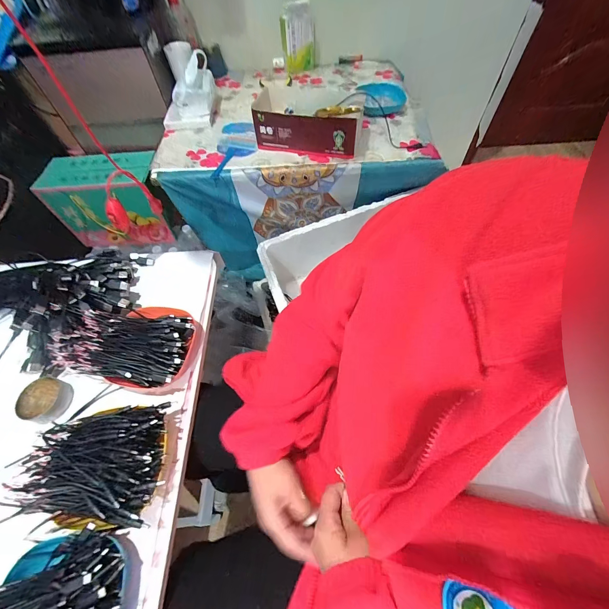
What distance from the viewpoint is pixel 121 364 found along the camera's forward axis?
0.420 meters

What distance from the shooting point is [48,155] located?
0.870m

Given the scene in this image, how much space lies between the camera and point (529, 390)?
15.3 cm

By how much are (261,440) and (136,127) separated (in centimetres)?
97.5

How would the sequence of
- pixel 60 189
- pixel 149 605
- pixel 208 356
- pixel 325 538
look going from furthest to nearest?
pixel 60 189 > pixel 208 356 > pixel 149 605 > pixel 325 538

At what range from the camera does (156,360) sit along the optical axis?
418 millimetres

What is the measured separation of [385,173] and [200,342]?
60.1cm

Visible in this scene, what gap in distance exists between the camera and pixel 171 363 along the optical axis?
1.395ft

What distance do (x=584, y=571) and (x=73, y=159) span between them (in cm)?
119.0

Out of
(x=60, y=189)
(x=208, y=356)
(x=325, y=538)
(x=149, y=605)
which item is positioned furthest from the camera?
(x=60, y=189)

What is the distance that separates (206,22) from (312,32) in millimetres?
305

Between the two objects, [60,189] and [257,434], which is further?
[60,189]

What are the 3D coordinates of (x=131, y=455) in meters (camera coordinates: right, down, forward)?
(-0.206, 0.179, 0.346)

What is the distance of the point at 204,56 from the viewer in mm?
809

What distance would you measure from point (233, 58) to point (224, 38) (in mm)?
50

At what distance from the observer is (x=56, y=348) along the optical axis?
429 mm

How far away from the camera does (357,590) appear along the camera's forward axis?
0.798ft

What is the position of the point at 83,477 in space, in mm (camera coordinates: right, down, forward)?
(-262, 206, 346)

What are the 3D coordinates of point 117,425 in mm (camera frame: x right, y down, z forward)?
(-244, 158, 379)

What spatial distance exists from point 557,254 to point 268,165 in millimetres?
671

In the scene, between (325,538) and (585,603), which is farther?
(325,538)

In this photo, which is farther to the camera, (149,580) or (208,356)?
(208,356)

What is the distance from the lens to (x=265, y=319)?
87.1 centimetres
